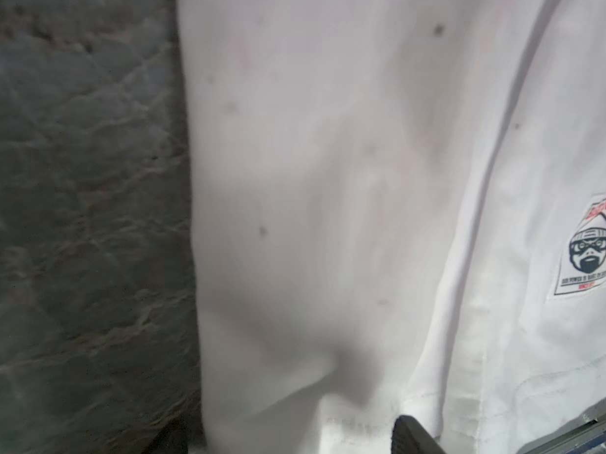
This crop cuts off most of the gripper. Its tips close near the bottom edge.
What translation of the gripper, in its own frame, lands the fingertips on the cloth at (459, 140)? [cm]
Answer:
4.4cm right, 7.5cm up, 2.5cm forward
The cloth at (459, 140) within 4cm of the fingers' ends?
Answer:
no
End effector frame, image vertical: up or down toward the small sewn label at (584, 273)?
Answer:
up
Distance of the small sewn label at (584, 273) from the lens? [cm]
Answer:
13.2cm
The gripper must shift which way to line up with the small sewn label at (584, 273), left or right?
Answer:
right
